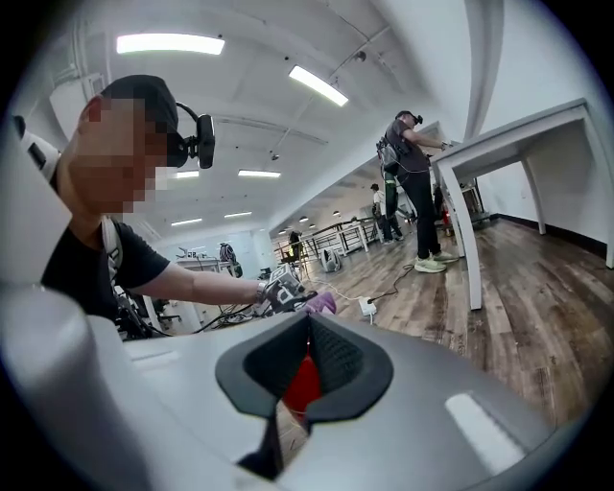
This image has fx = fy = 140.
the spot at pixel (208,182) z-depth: 3.88 m
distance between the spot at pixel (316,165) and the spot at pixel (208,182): 3.49 m
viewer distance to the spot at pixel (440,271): 0.96 m
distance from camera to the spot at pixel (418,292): 0.85 m
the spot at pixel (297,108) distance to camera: 2.39 m
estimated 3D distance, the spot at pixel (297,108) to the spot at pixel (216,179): 3.24 m
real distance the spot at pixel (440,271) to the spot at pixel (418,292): 0.37 m
